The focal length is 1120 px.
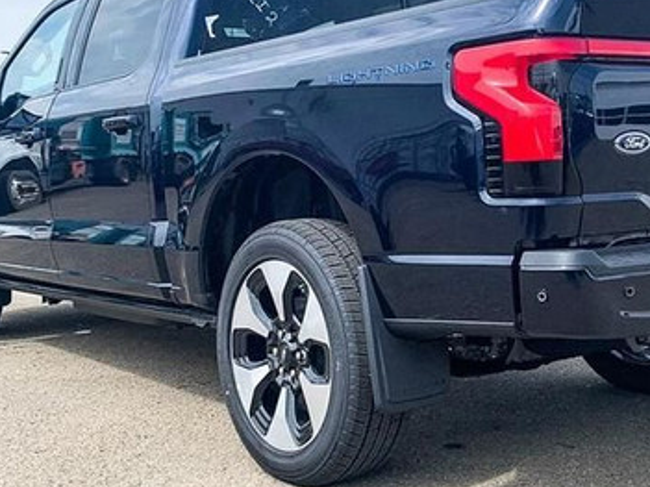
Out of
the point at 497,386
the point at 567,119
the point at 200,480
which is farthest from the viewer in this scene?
the point at 497,386

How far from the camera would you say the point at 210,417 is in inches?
188

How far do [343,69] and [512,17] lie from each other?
702 mm

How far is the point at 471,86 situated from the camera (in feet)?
9.95

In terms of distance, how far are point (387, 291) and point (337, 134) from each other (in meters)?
0.52

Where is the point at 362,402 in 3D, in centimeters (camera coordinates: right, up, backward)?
(11, -48, -346)

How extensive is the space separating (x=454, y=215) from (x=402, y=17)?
0.67 m

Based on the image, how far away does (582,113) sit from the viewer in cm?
292

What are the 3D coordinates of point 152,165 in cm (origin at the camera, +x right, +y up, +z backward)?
(-68, 31, -449)

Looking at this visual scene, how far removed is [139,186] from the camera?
460 cm

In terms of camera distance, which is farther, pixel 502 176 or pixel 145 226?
pixel 145 226

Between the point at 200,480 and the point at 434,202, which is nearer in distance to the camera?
the point at 434,202

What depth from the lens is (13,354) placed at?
6341mm

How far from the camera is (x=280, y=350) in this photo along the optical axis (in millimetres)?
3844

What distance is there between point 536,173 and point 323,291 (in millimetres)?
903

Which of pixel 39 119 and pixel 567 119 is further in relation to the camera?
pixel 39 119

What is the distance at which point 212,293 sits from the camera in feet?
14.3

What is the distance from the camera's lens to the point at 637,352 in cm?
444

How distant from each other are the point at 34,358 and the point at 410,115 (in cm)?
362

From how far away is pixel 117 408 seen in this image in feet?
16.4

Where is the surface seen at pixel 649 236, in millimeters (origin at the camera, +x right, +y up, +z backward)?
(911, 19, -3094)

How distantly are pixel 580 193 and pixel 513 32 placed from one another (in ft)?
1.53

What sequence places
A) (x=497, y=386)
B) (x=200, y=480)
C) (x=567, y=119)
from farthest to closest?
(x=497, y=386) > (x=200, y=480) > (x=567, y=119)
